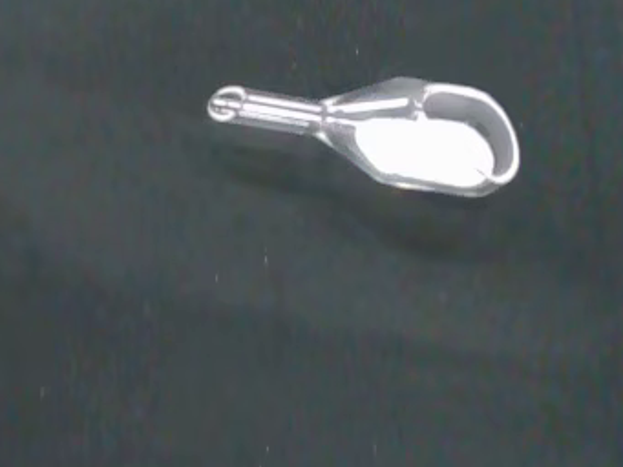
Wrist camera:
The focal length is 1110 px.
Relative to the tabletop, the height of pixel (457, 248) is 0mm.
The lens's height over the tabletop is 299mm.
